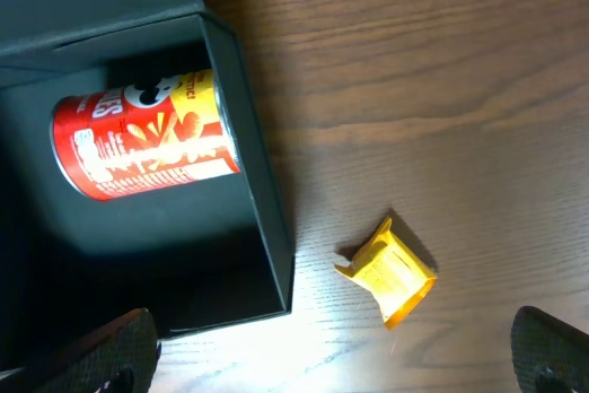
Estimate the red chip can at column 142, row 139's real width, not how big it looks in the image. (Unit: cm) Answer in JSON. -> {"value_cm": 6.2}
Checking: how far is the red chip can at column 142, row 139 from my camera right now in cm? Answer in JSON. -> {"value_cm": 20.6}
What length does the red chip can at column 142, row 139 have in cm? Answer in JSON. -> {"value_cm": 9.9}
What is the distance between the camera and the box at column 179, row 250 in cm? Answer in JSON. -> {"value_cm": 30.1}
